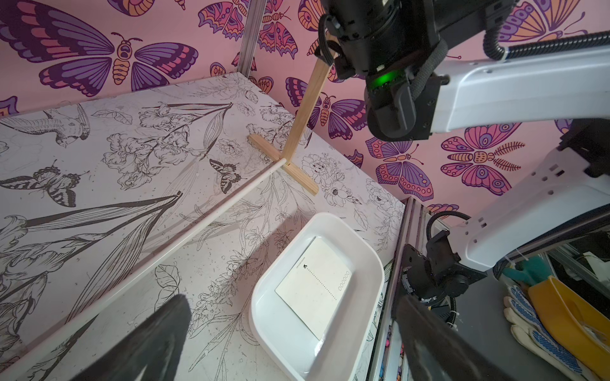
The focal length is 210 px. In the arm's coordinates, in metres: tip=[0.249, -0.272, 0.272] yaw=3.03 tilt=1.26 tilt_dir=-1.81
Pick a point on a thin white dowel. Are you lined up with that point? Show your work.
Thin white dowel: at (165, 250)
Spot straight below the gripper: (218, 373)
Gap right in the image ≈ -0.109 m
Gap up in the image ≈ 0.126 m
Image right, in the arm's axes = (cos(yaw), sin(yaw)) = (cos(3.03), sin(3.03)) = (-0.994, 0.111)
Image up, in the arm's axes = (-sin(yaw), cos(yaw)) = (-0.111, -0.994)
Move = gap right × image right + gap up × image up = -0.109 × (-0.994, 0.111) + 0.126 × (-0.111, -0.994) = (0.094, -0.137) m
Goal = tip + move = (0.249, -0.272) + (0.094, -0.137) = (0.343, -0.409) m
Distance to move = √(0.094² + (-0.137)²) = 0.166 m
Lined up (within 0.02 m)? 0.166 ≥ 0.02, so no
